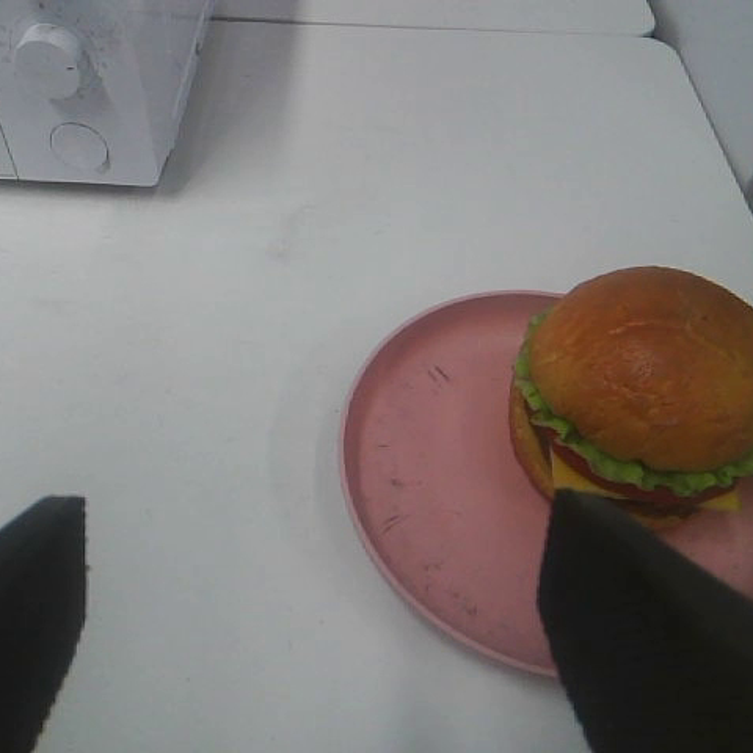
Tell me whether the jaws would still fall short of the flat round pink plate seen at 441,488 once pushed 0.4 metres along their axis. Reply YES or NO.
NO.
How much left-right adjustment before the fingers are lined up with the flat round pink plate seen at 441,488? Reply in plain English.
0.067 metres to the right to line up with the flat round pink plate seen at 441,488.
